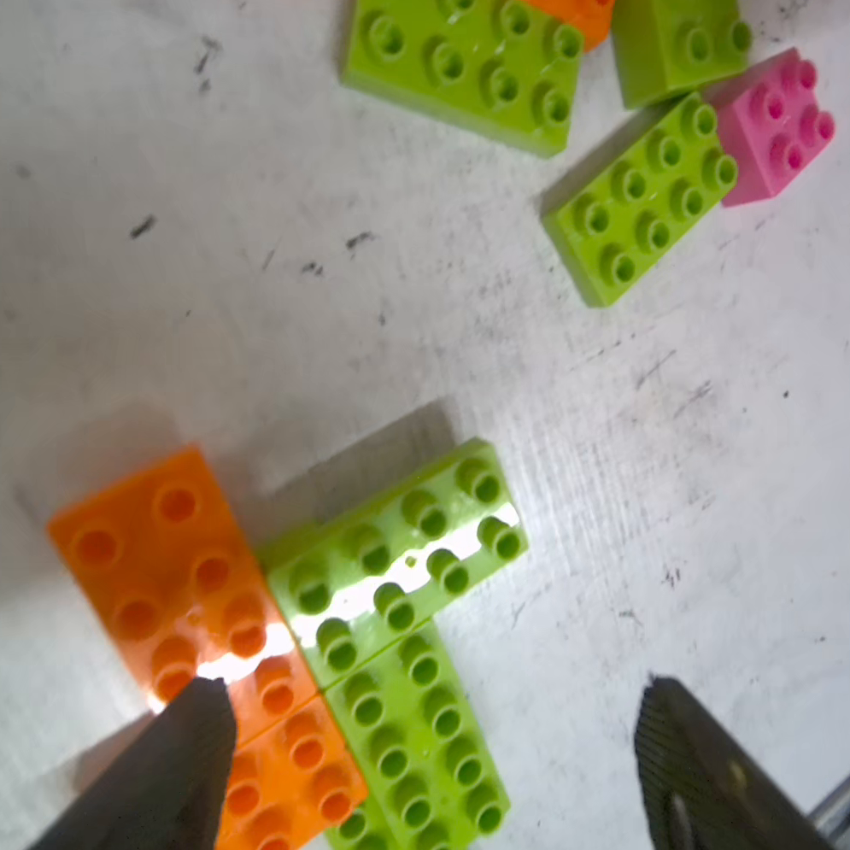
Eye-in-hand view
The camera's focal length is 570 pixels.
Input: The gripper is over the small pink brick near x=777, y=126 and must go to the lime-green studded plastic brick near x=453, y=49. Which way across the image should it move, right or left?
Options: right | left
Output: left
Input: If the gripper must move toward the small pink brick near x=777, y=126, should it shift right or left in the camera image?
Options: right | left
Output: right
